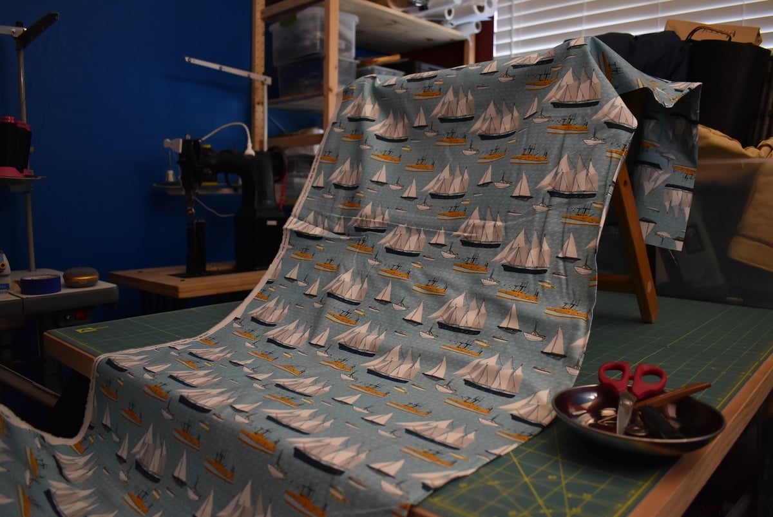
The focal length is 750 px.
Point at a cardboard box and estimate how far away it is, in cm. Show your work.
Pixel: (714, 31)
Opposite edges: (665, 26), (761, 37)
Size in pixels = sqrt((761 - 665)^2 + (37 - 26)^2) = 97 px
Actual size: about 24.6 cm
Depth = focal length * actual size / size in pixels = 750 * 24.6 / 97 = 190.2 cm
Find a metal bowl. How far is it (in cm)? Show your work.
Pixel: (603, 434)
Opposite edges: (553, 408), (721, 431)
Size in pixels = sqrt((721 - 553)^2 + (431 - 408)^2) = 170 px
Actual size: about 21.2 cm
Depth = focal length * actual size / size in pixels = 750 * 21.2 / 170 = 93.5 cm
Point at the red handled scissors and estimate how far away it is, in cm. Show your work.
Pixel: (633, 389)
Opposite edges: (617, 432), (647, 365)
Size in pixels = sqrt((647 - 617)^2 + (432 - 365)^2) = 73 px
Actual size: about 9.6 cm
Depth = focal length * actual size / size in pixels = 750 * 9.6 / 73 = 98.6 cm
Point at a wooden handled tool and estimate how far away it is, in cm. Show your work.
Pixel: (672, 396)
Opposite edges: (633, 407), (710, 383)
Size in pixels = sqrt((710 - 633)^2 + (407 - 383)^2) = 81 px
Actual size: about 10.2 cm
Depth = focal length * actual size / size in pixels = 750 * 10.2 / 81 = 94.4 cm
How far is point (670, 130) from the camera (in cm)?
146.3
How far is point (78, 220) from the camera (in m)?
1.984
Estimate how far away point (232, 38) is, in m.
2.309
